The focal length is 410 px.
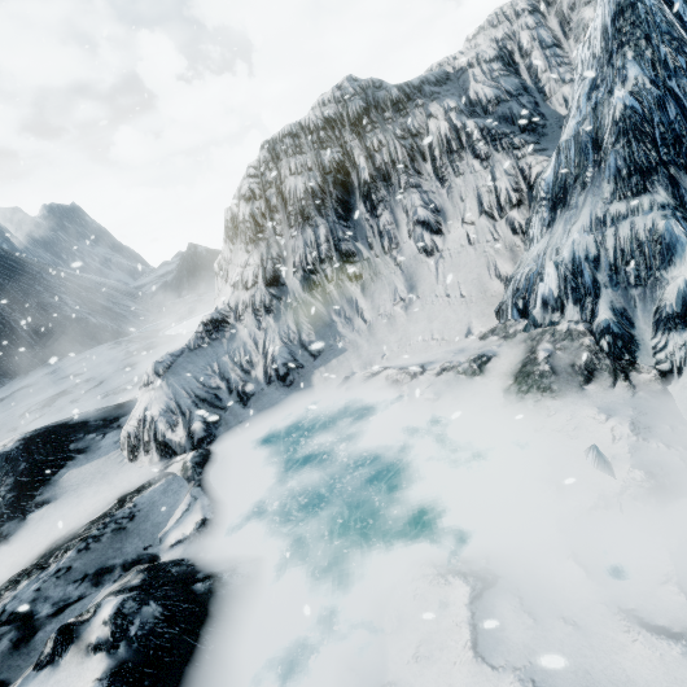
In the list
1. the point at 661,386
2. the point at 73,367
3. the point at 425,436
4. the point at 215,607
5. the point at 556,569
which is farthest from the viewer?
the point at 73,367

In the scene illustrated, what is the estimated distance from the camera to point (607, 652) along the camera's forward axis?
225 cm

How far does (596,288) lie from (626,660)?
387 centimetres

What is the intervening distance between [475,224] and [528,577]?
21.7ft

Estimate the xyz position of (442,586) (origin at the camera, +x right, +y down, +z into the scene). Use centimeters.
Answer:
(71, 173, 296)

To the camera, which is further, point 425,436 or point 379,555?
point 425,436

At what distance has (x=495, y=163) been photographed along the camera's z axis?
8366 mm

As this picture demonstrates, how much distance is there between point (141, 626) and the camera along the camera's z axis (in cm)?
316

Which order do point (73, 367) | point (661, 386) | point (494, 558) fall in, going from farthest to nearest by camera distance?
point (73, 367)
point (661, 386)
point (494, 558)

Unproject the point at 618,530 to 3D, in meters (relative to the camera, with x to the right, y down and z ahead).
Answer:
(1.99, 1.35, 2.97)

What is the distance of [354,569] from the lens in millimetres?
3628

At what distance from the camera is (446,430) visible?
4.80 metres

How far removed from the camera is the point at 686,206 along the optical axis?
4.90m

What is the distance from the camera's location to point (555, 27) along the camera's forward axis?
32.3 ft

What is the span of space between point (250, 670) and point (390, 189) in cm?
847

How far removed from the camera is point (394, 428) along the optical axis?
5.24m

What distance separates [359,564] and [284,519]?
1188 mm

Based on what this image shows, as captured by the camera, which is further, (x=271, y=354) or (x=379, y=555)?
(x=271, y=354)

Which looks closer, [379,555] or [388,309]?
[379,555]

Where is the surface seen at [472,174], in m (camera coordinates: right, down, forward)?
(2.66, -3.48, 8.47)

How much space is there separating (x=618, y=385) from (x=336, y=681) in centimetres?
358

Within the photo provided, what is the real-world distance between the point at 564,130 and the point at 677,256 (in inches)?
150

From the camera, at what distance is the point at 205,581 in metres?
3.73
